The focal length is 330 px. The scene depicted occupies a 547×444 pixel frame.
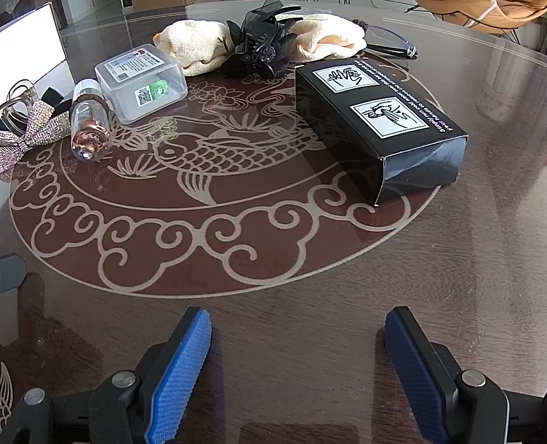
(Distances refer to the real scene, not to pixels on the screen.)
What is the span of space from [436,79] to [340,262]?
0.734 ft

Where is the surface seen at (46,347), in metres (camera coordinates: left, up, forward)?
(0.108, -0.058, 0.119)

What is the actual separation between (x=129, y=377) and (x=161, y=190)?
121 mm

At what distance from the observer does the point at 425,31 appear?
13.97 inches

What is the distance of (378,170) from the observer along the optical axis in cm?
14.2

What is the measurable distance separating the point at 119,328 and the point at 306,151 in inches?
5.47

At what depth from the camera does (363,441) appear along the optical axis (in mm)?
93

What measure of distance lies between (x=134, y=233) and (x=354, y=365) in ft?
0.400

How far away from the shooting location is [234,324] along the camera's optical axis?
0.412 ft

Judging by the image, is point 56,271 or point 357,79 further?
point 357,79

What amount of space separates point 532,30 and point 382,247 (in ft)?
9.315

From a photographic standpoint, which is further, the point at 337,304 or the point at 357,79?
the point at 357,79

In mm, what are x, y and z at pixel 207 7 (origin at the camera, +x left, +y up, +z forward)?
(117, 365, 466)

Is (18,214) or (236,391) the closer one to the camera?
(236,391)

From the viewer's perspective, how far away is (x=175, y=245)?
152mm

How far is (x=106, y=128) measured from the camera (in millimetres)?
194

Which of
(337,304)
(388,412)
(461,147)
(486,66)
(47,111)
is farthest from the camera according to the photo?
(486,66)

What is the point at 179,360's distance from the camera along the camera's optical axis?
0.087 metres

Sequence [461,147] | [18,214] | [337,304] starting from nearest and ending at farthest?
[337,304], [461,147], [18,214]

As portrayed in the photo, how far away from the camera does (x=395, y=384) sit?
0.344 feet

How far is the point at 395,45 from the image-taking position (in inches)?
12.14

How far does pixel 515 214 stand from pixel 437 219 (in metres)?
0.056

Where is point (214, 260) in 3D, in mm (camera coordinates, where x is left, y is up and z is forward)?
(27, -17, 146)
